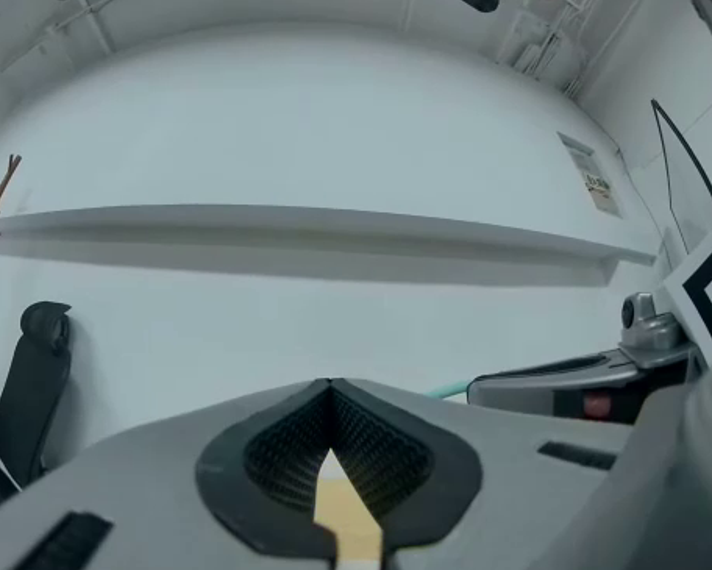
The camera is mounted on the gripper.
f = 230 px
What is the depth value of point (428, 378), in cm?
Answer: Somewhere near 71.9 cm.
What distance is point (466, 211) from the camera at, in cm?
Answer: Close to 71.3 cm.
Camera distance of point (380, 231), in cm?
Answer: About 77.1 cm.
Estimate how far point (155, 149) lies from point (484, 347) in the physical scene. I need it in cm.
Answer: It comes to 136.9 cm.
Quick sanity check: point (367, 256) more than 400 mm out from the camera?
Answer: yes
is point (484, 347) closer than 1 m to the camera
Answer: yes
